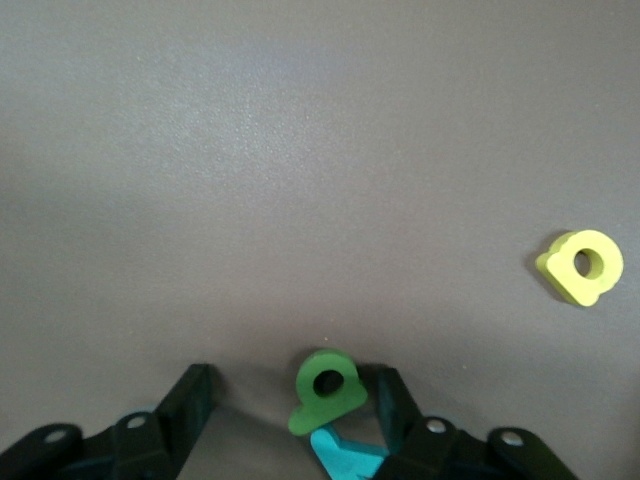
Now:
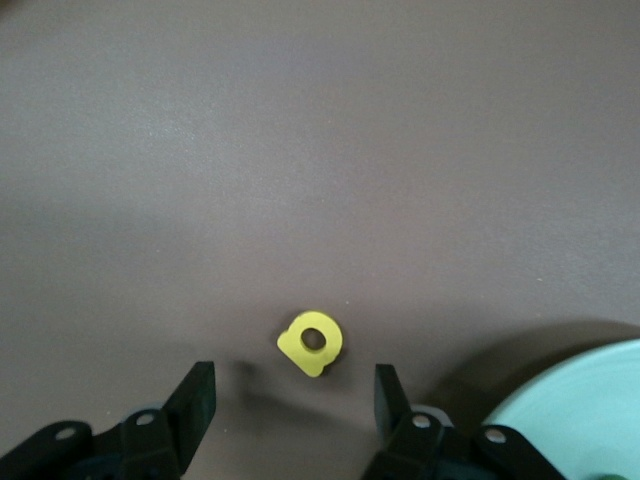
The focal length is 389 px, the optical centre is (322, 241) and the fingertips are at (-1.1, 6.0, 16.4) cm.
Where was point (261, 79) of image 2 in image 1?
out of view
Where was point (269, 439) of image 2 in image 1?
[524, 383]
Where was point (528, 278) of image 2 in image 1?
out of view
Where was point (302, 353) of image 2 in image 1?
[575, 279]
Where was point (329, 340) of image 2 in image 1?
[608, 263]
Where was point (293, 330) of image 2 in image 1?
[565, 252]
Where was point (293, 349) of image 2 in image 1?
[566, 274]
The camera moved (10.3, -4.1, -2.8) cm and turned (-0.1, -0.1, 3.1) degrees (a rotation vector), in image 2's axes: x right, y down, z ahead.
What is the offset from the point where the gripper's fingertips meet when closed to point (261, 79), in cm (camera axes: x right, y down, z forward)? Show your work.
Match in image 1: out of view, so can't triangulate
Estimated depth ≈ 17.9 cm
Right of the camera = (x − centre x) × depth ÷ focal length = (261 − 322) × 17.9 ÷ 389 = -2.8 cm
Down from the camera = (y − centre y) × depth ÷ focal length = (79 − 241) × 17.9 ÷ 389 = -7.5 cm
Offset = (right, down, depth) − fingertips = (-2.8, -7.5, 17.9) − (-1.1, 6.0, 16.4) = (-1.7, -13.5, 1.5) cm
Between the fingers? no
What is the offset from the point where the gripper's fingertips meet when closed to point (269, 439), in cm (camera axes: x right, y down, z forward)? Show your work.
Match in image 1: (524, 383)
Lens distortion: small
Without the rotation = (524, 383) rotated by (0.1, 0.1, -3.1) degrees = (532, 371)
Parallax in x = 532 − 269 = 263 px
Pixels from centre = 532 − 322 = 210 px
Depth = (focal length × move right − pixels from centre × move ahead) ÷ parallax = (389 × 10.3 − 210 × (-2.8)) ÷ 263 = (4006.7 − (-588)) ÷ 263 = 4594.7 ÷ 263 = 17.5 cm
Right of the camera = (x − centre x) × depth ÷ focal length = (269 − 322) × 17.5 ÷ 389 = -2.4 cm
Down from the camera = (y − centre y) × depth ÷ focal length = (439 − 241) × 17.5 ÷ 389 = 8.9 cm
Offset = (right, down, depth) − fingertips = (-2.4, 8.9, 17.5) − (-1.1, 6.0, 16.4) = (-1.3, 2.9, 1.1) cm
Between the fingers? no
